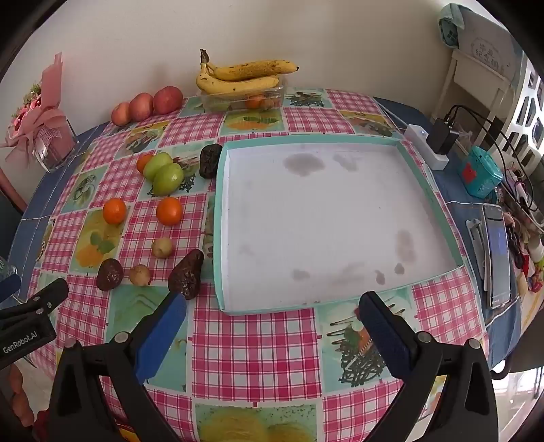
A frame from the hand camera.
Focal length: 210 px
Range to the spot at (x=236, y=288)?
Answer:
Approximately 20.5 centimeters.
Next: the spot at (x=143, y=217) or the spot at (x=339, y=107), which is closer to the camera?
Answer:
The spot at (x=143, y=217).
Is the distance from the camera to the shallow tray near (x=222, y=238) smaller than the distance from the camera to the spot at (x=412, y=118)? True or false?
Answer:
True.
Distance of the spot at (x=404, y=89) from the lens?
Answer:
Approximately 41.2 centimeters.
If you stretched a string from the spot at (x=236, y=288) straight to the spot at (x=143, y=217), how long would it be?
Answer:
Approximately 17.3 centimeters.
